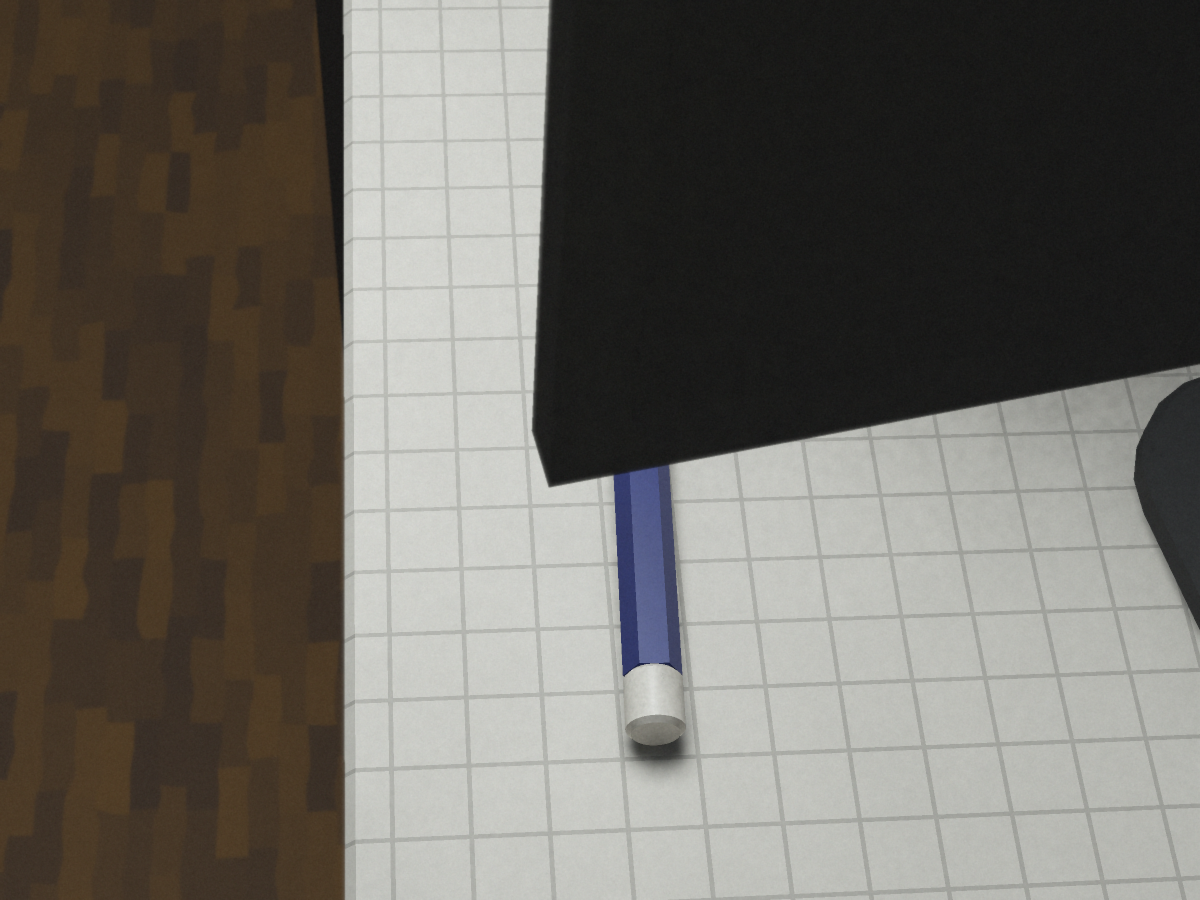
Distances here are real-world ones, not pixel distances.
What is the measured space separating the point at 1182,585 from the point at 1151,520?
1.5 centimetres

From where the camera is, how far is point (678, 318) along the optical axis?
21.9 centimetres

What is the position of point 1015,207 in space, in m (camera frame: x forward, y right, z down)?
(0.218, 0.042, -0.025)

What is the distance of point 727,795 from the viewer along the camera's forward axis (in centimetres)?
38.3

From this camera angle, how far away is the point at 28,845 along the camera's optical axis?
4.481 feet

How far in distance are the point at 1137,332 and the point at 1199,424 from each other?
18.8cm

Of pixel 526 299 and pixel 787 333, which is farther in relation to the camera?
pixel 526 299

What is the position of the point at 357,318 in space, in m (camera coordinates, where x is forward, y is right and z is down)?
(0.441, -0.050, -0.027)

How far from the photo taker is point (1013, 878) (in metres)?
0.38

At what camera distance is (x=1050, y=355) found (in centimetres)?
24.4

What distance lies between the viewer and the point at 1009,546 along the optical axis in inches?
16.41

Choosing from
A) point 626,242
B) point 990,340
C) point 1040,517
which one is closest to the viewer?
point 626,242

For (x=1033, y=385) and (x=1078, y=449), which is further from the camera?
(x=1078, y=449)

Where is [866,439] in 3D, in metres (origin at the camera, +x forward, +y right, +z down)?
(0.430, 0.054, -0.002)

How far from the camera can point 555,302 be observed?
21.4cm

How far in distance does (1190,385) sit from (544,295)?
0.24 metres

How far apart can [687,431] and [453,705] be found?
6.51 inches

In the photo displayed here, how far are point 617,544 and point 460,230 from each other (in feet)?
0.29

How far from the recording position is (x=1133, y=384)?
0.44 meters

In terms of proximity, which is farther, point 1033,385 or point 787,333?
point 1033,385

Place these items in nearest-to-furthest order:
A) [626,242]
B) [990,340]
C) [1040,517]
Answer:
1. [626,242]
2. [990,340]
3. [1040,517]

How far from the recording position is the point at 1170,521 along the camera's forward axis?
1.349ft

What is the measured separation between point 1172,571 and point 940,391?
186 millimetres
